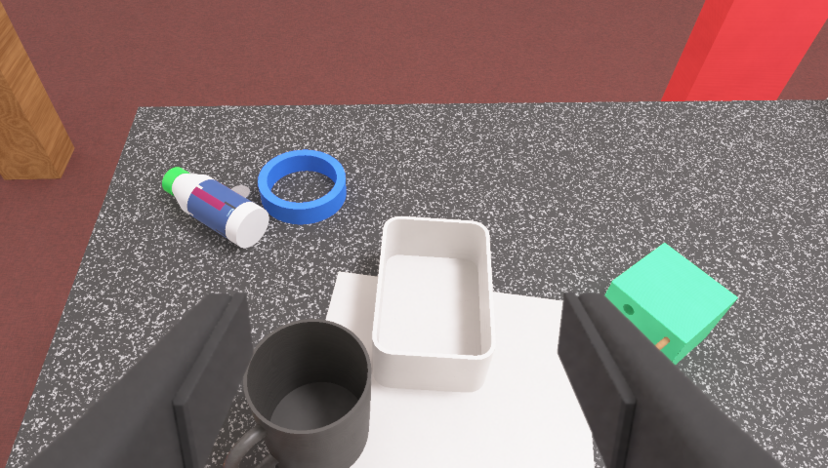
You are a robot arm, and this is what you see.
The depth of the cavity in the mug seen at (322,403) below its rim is 9.2 cm.
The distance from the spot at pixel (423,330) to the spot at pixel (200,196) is 26.2 cm.
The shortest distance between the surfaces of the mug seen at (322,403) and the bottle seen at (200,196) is 16.2 cm.
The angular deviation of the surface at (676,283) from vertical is 90°.
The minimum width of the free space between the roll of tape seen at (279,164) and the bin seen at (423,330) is 8.5 cm.
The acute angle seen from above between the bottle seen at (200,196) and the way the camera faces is 59°.
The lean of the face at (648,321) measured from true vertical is 1°.
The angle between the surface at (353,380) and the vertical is 2°.
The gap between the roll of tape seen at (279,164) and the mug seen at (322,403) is 18.7 cm.
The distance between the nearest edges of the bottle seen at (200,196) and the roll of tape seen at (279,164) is 1.5 cm.
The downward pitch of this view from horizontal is 49°.
